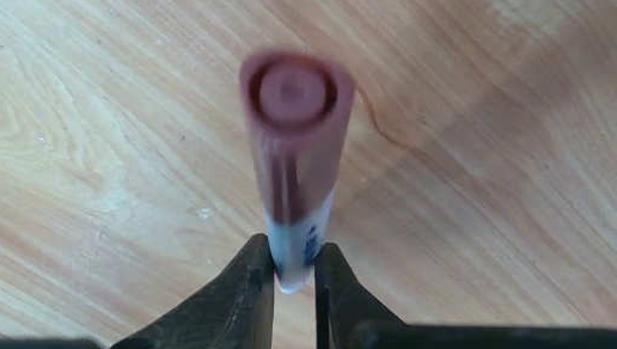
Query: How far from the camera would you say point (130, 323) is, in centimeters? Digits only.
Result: 19.7
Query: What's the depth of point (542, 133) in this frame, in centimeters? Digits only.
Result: 13.2
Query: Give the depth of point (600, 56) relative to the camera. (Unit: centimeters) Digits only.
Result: 12.0
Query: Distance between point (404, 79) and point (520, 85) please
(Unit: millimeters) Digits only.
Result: 28
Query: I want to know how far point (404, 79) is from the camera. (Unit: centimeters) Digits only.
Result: 12.9
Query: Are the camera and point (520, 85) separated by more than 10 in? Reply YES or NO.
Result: NO
